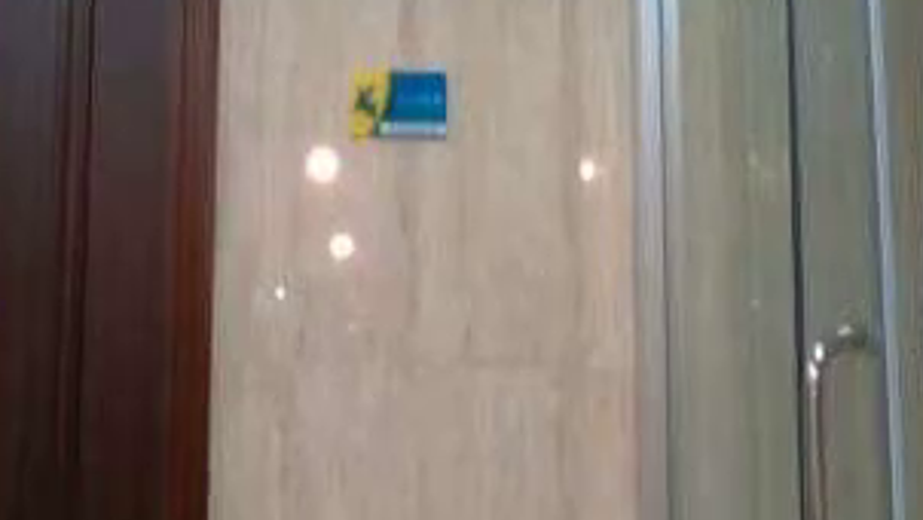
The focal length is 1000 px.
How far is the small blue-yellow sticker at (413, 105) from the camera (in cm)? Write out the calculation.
Real size ~ 11.3 cm
Edge pixels: (353, 105), (447, 105)
Size in the image = 447 - 353 = 94 px
Depth = focal length * real size / size in the image = 1000 * 11.3 / 94 = 120.2 cm
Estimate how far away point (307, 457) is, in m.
1.14
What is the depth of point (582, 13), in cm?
120.8
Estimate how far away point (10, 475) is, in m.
1.22
